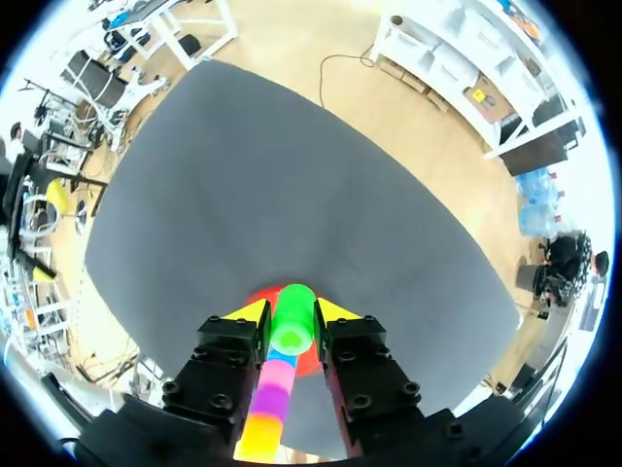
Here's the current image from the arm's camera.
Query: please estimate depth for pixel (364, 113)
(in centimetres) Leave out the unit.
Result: 104.7
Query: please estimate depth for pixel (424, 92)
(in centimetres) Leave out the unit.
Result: 99.8
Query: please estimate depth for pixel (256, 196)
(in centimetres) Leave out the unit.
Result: 32.2
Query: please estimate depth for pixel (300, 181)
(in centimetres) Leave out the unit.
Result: 31.9
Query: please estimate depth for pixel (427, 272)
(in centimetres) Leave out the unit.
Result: 30.6
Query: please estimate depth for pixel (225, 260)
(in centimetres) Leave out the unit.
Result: 32.3
